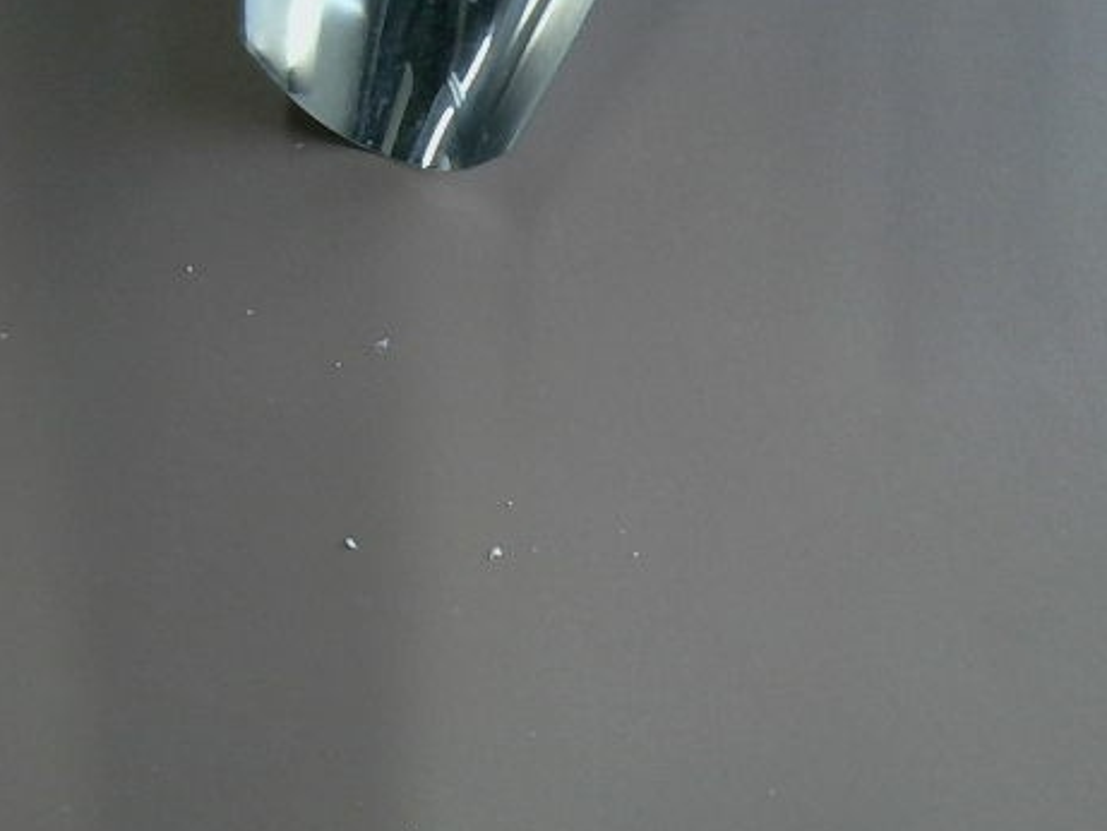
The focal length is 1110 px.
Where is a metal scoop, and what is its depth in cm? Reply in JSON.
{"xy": [431, 22], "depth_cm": 26.4}
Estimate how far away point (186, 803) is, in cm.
31.9
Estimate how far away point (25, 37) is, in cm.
28.2
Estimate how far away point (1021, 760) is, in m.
0.309
